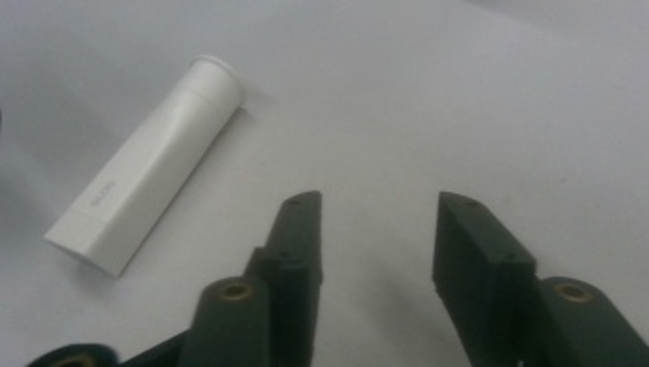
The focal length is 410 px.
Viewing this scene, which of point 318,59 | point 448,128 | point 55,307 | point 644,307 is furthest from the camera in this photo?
point 318,59

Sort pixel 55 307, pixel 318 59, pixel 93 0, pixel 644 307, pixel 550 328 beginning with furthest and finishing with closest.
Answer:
pixel 93 0 > pixel 318 59 > pixel 55 307 > pixel 644 307 > pixel 550 328

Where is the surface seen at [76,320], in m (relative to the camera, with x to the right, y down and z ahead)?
(-0.081, 0.045, 0.135)

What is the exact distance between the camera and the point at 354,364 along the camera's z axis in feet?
0.380

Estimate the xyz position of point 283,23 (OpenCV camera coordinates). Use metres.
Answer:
(-0.022, -0.086, 0.223)

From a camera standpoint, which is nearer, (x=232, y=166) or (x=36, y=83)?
(x=232, y=166)

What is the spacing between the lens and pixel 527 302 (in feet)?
0.226

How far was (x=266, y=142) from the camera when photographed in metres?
0.172

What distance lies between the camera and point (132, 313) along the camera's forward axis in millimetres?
134

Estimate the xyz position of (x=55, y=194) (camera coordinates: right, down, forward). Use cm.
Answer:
(-10.9, 0.5, 17.0)

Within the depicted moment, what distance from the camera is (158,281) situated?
140 mm

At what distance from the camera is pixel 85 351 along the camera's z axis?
0.061 m

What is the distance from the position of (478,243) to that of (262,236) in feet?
0.285

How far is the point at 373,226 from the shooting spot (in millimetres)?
142

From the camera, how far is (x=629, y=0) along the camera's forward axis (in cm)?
19.8

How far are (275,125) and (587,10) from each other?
164 millimetres

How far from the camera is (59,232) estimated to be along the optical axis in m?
0.133

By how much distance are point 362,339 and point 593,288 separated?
6.9 cm

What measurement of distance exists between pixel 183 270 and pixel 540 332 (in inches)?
4.51

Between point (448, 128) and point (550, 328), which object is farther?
point (448, 128)

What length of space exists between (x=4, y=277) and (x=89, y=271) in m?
0.032

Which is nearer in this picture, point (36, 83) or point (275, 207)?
point (275, 207)

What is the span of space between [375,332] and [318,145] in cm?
7.8
